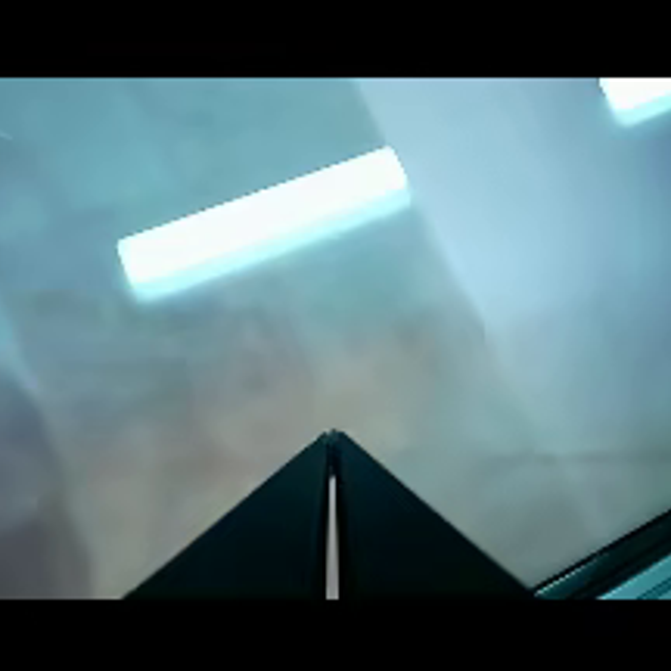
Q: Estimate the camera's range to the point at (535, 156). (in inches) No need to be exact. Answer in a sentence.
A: It's 24 inches away.
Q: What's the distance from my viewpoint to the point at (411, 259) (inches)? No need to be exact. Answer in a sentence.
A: Its depth is about 23 inches.
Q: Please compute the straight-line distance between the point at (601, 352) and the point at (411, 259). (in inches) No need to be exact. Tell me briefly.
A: Around 7 inches, point to point.
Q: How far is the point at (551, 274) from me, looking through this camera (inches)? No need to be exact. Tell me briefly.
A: Maybe 24 inches.
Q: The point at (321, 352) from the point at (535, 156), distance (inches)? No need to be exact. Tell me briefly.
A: About 10 inches.
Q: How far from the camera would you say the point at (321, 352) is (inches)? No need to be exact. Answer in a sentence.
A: I'd say 21 inches.
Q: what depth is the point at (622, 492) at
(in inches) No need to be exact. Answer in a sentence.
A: Its depth is about 22 inches.
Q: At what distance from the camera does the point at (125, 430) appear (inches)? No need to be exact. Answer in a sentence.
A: It's about 20 inches away.
